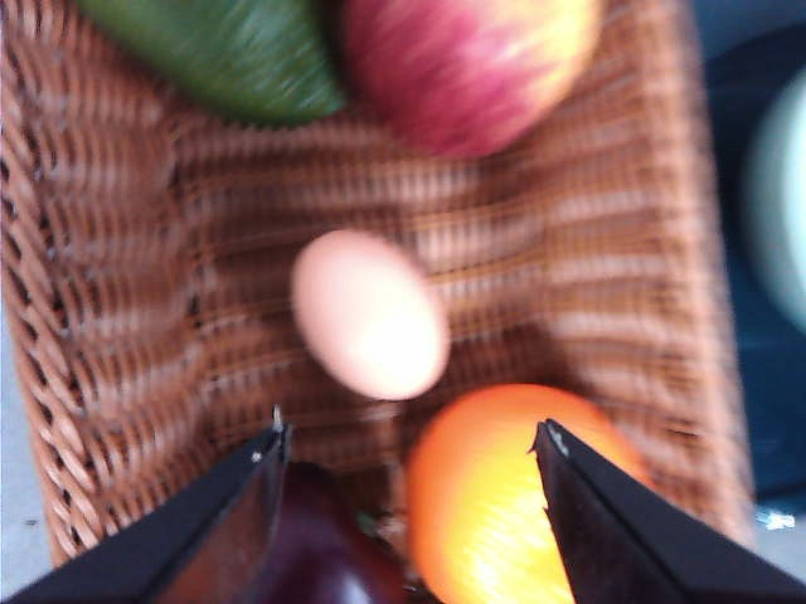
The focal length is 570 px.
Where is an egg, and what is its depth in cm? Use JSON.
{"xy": [368, 316], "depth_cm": 17.1}
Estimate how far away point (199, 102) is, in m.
0.171
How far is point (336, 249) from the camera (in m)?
0.174
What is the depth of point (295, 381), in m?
0.209
